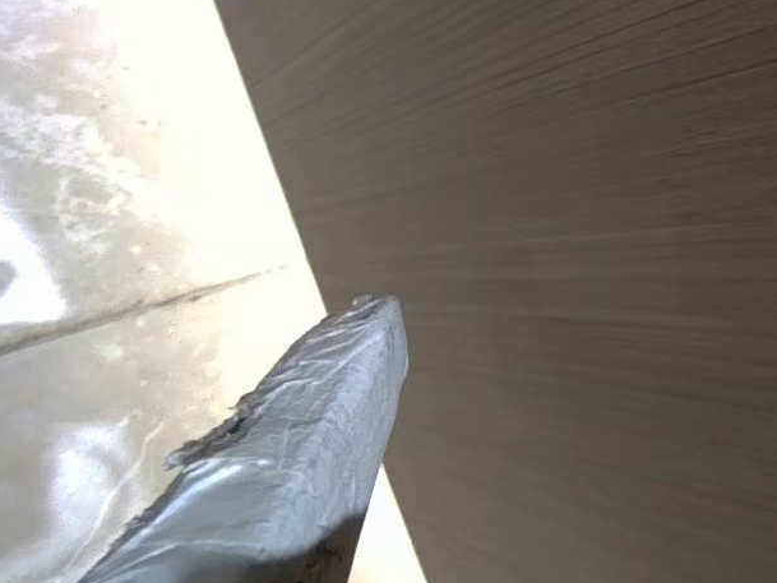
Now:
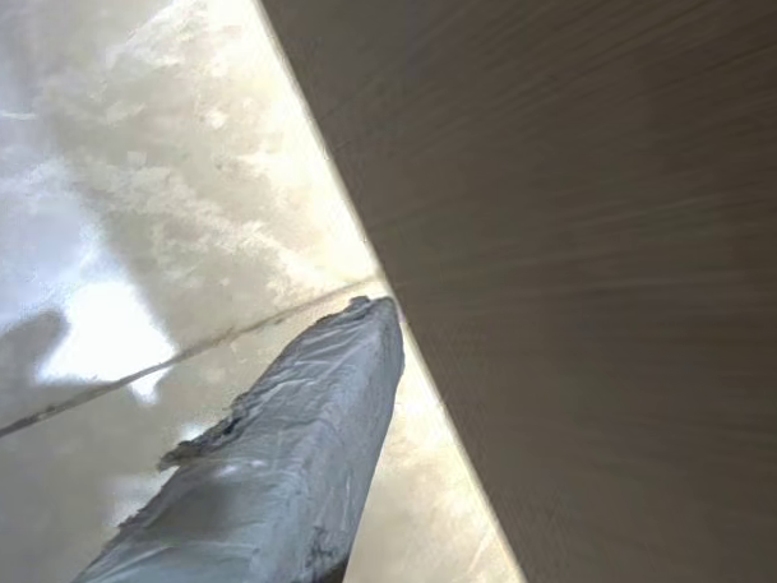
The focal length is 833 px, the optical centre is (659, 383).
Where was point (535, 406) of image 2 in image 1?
[468, 430]
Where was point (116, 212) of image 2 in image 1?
[15, 160]
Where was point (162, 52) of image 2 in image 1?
out of view
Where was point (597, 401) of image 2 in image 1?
[541, 435]
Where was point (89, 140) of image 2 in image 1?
out of view
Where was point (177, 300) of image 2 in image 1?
[78, 265]
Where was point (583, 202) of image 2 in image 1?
[548, 210]
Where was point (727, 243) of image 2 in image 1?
[719, 278]
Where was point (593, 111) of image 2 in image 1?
[572, 105]
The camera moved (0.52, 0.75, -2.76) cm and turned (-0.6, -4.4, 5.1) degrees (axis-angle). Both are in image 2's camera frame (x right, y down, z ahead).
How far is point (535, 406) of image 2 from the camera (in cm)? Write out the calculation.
In image 1: (468, 430)
Lens distortion: small
With the camera's turn undone = (468, 430) rotated by (0.6, 4.4, -5.1) degrees = (539, 434)
Shift in y = 434 - 406 = 28 px
Pixels from centre = 434 - 383 = 51 px
Depth = (focal length · move down - pixels from centre · move ahead) / shift = (833 · 0.75 - 51 · (-2.76)) / 28 = (624.75 - (-140.76)) / 28 = 765.51 / 28 = 27.3 cm
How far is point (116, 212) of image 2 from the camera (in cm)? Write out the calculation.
In image 1: (15, 160)
Lens distortion: too large to triangulate
Depth ≈ 46.4 cm
